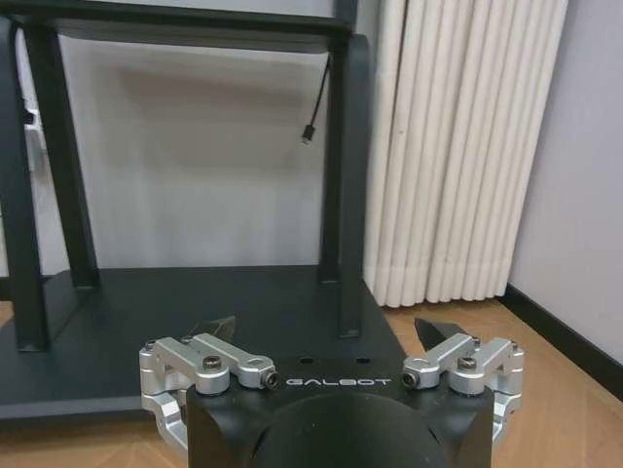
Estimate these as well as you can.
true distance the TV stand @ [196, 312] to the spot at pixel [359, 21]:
692 millimetres
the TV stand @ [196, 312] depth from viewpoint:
747 millimetres
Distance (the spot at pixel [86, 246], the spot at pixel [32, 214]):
208 millimetres
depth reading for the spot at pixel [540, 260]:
869 millimetres
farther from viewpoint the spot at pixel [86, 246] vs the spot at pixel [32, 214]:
The spot at pixel [86, 246]
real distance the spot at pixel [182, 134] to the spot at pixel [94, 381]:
525 millimetres
